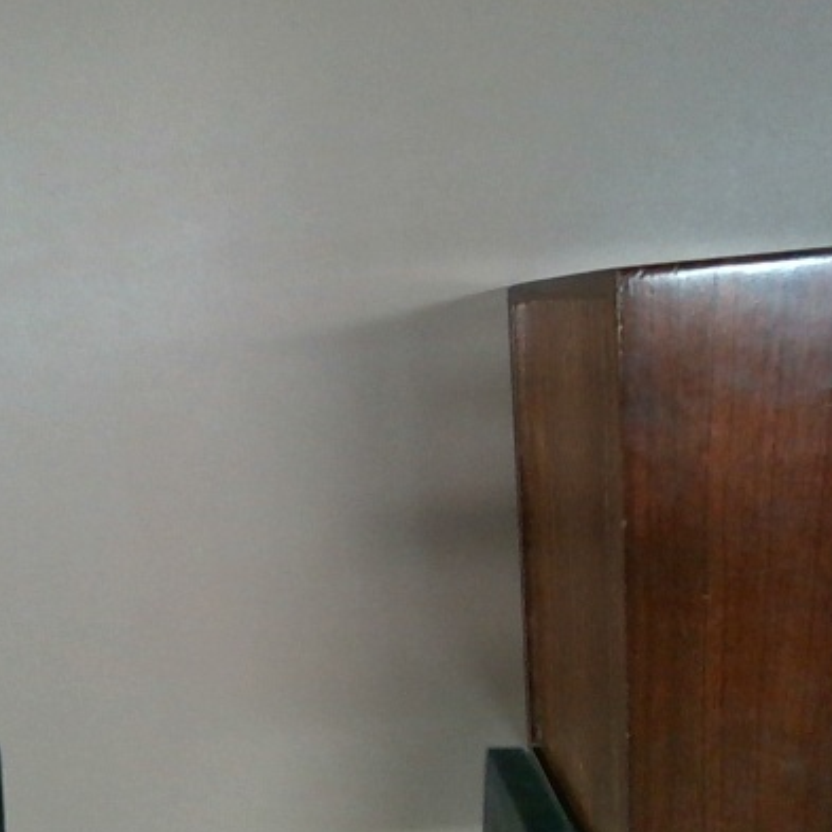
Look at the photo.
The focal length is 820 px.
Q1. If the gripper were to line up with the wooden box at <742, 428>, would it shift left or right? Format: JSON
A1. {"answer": "right"}

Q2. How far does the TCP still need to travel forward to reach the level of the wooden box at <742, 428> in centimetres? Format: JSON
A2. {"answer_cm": 20.7}

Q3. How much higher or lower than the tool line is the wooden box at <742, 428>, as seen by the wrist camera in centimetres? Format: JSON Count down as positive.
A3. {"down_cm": -6.8}

